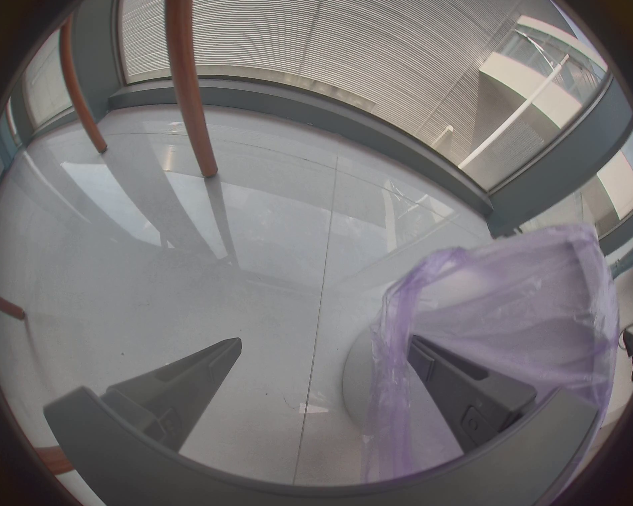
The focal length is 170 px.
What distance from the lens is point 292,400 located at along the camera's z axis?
0.157m

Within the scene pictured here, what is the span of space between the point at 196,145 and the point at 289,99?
239mm

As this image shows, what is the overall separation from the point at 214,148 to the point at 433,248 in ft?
1.464

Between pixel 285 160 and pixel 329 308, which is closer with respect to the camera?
pixel 329 308

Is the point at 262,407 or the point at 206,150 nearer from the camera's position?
the point at 262,407

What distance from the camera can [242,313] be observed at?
178 millimetres

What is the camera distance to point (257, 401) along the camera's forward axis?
14.7cm

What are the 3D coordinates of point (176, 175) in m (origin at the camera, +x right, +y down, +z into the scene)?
(-0.218, -0.121, 0.208)

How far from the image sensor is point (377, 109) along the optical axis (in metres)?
0.345

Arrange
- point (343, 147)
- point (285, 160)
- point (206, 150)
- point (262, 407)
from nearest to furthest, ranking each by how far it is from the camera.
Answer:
point (262, 407) < point (206, 150) < point (285, 160) < point (343, 147)

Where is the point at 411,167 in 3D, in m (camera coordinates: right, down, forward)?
(0.245, -0.222, 0.381)

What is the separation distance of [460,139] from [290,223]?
0.544 m

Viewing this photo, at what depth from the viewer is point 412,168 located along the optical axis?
0.381 m

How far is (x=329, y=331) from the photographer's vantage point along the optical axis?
197 millimetres

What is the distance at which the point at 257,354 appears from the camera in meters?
0.167

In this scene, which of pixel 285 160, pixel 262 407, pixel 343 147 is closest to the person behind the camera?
pixel 262 407

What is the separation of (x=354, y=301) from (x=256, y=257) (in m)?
0.136

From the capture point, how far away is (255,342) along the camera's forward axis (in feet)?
0.560

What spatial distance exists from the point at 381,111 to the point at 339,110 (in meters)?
0.132

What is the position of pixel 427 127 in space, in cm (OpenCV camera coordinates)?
(30.0, -34.1, 35.2)

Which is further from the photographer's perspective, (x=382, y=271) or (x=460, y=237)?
(x=460, y=237)

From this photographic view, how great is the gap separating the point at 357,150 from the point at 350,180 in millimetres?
104

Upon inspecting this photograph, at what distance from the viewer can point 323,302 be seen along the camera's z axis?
0.208 metres
